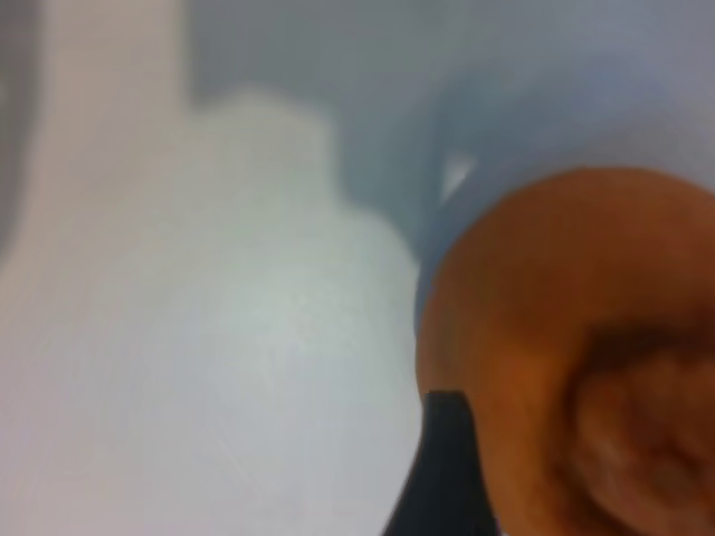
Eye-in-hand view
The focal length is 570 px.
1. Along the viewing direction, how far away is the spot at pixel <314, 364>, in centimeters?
19.3
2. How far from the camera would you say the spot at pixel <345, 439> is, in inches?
7.9
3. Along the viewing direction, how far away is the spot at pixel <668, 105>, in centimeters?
17.3
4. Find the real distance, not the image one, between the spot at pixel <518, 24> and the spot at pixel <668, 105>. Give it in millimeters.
52
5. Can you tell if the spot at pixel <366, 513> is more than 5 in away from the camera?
yes
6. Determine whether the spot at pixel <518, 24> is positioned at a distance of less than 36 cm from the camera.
yes
